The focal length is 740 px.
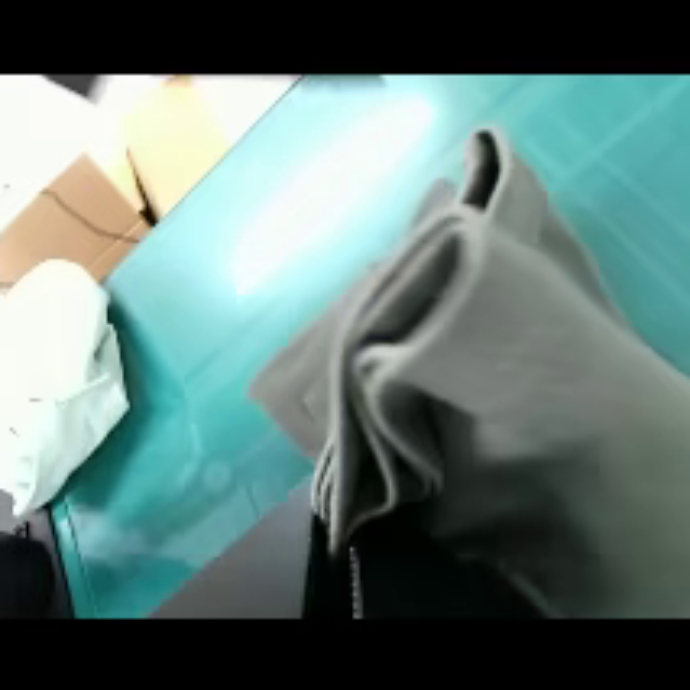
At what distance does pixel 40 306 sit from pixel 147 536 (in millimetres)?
218

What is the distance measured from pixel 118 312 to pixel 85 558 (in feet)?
0.73

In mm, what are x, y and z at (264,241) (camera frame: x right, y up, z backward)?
(-66, 84, -603)

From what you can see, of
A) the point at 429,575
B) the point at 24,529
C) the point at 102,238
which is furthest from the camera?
the point at 102,238

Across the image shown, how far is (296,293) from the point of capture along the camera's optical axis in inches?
22.15

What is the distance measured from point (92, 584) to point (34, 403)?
6.01 inches

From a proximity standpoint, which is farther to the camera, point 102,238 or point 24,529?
point 102,238

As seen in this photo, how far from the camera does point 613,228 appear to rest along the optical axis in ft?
1.48

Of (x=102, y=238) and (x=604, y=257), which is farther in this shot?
(x=102, y=238)

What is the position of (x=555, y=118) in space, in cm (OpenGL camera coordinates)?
(13.5, 14.5, -49.9)

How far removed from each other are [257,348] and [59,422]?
16.3cm

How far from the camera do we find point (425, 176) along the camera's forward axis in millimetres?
538

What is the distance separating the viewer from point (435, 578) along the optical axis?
112 mm

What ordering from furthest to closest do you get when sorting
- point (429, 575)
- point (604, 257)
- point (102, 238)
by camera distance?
point (102, 238), point (604, 257), point (429, 575)

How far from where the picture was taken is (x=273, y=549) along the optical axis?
124mm

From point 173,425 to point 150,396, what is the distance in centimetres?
4.2

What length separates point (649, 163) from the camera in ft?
1.49

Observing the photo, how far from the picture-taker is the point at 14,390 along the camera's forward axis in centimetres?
56.9

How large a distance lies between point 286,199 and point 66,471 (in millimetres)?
286

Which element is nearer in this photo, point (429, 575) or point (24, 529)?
point (429, 575)

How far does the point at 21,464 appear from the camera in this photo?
568mm

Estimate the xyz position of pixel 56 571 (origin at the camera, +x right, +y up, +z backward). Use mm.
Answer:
(-237, -187, -589)

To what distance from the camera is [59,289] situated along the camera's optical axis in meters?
0.62
